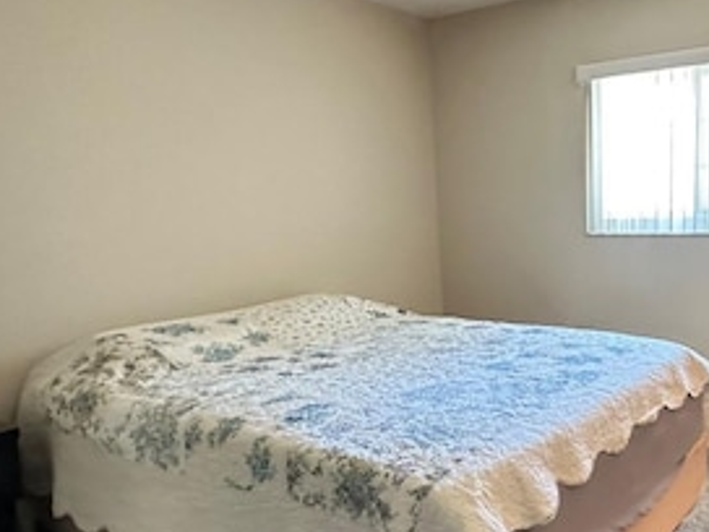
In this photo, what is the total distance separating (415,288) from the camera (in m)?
4.26

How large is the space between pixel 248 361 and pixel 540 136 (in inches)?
82.8

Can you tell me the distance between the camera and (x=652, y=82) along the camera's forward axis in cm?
321

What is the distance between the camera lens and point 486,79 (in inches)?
156

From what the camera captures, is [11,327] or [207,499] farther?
[11,327]

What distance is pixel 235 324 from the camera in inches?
118

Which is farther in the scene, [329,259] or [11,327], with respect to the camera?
[329,259]

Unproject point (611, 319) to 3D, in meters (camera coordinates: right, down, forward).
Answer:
(1.45, 0.30, 3.48)

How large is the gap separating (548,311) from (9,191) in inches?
102

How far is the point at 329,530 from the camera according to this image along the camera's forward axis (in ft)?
5.10

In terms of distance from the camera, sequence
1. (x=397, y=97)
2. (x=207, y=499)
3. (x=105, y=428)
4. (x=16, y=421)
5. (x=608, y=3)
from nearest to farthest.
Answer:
(x=207, y=499), (x=105, y=428), (x=16, y=421), (x=608, y=3), (x=397, y=97)

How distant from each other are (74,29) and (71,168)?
1.73 feet

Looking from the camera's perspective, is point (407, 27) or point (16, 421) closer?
point (16, 421)

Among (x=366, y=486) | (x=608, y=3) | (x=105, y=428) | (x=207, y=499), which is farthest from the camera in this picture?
(x=608, y=3)

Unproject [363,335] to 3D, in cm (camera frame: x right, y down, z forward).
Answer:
(8, 31, 301)

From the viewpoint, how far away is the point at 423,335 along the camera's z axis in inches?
113

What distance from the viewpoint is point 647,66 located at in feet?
10.4

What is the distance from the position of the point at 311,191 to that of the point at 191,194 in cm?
67

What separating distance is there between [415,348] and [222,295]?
109 cm

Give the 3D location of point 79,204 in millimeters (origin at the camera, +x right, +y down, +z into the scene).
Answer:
(-993, -226, 2947)

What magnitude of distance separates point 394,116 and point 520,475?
2.95 meters

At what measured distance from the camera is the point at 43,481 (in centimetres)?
270

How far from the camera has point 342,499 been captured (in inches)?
60.5
